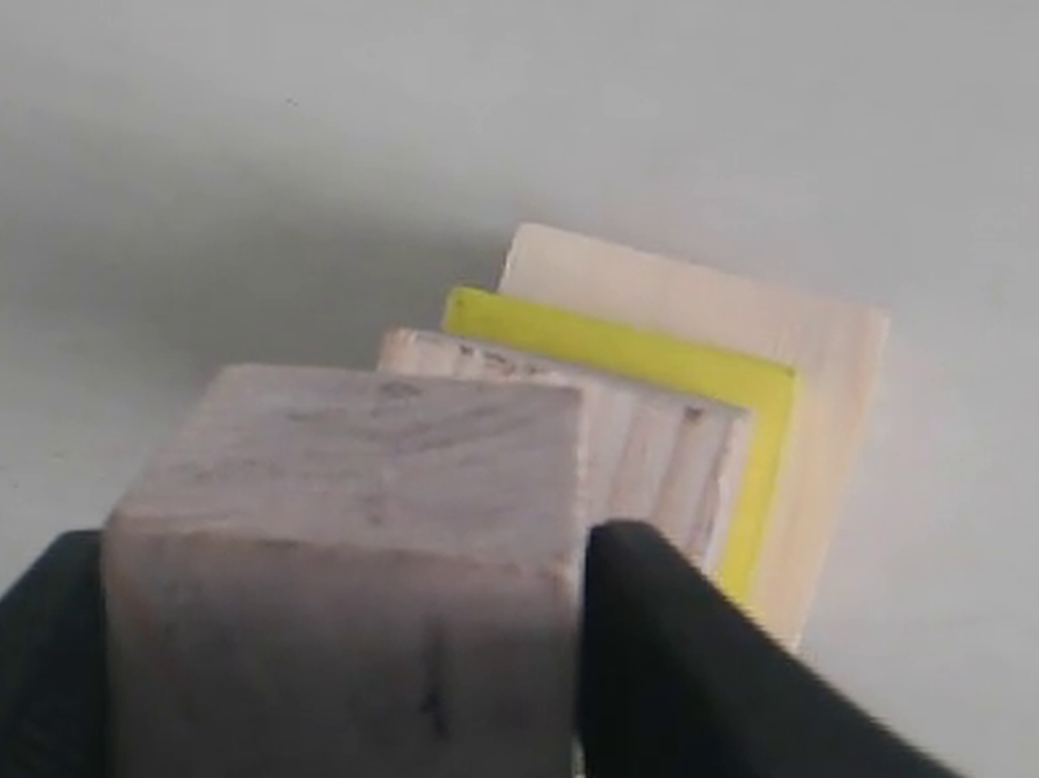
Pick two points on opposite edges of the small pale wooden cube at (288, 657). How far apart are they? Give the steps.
Real span ≈ 3.6 cm
Edge pixels: (111, 651), (572, 668)
Apparent span = √((572 - 111)² + (668 - 651)²) = 461 px
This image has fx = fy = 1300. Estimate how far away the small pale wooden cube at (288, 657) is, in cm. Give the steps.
Distance = focal length · real span / apparent span = 1300 · 3.6 / 461 = 10.2 cm
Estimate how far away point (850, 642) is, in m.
0.333
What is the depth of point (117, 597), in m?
0.104
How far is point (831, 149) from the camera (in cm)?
34.3
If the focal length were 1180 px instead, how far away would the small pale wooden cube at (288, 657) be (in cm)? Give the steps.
Distance = focal length · real span / apparent span = 1180 · 3.6 / 461 = 9.2 cm
